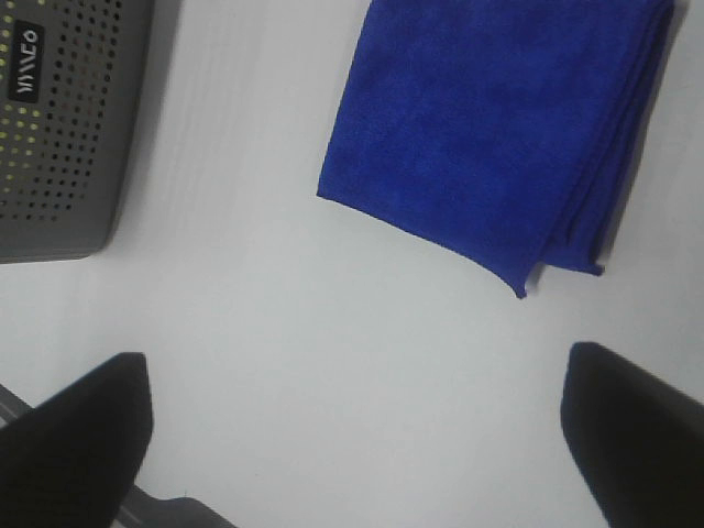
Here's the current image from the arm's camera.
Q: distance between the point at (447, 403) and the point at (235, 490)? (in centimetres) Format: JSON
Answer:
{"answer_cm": 19.4}
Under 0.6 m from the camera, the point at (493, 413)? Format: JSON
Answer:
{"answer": true}
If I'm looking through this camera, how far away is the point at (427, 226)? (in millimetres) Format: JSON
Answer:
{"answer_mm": 331}
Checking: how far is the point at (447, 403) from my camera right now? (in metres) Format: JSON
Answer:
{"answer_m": 0.336}
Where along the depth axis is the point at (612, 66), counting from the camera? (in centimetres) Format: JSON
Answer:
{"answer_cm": 27.6}
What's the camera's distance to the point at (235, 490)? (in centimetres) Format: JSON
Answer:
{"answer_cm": 42.4}
